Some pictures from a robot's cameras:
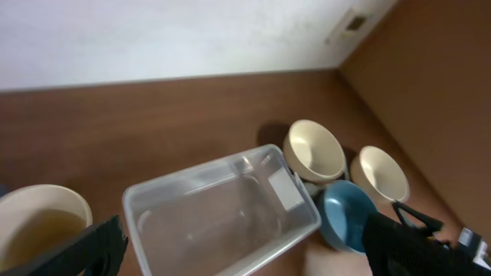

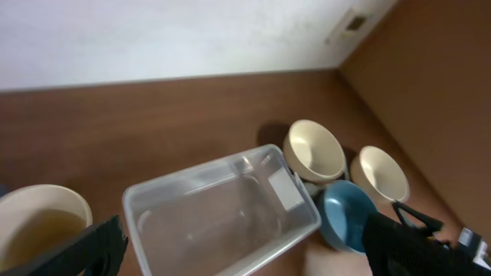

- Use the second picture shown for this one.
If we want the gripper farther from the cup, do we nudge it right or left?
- right
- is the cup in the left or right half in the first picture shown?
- left
